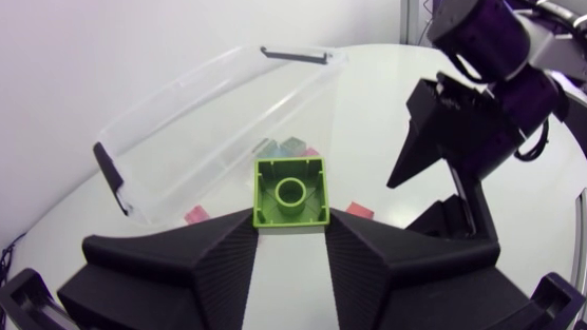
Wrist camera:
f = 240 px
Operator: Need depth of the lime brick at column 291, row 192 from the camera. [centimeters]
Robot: Around 10.7 cm.
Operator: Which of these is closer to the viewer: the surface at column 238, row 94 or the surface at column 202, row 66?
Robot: The surface at column 202, row 66.
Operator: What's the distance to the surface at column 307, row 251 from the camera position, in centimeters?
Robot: Around 28.1 cm.
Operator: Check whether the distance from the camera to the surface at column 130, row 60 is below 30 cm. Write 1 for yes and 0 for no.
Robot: 0
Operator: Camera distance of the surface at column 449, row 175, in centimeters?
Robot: Around 32.5 cm.
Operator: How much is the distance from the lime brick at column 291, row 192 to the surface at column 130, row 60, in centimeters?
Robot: Around 53.1 cm.
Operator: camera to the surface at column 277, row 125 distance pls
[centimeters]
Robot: Around 19.7 cm.
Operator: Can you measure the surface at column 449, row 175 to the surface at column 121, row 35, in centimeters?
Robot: Around 68.9 cm.
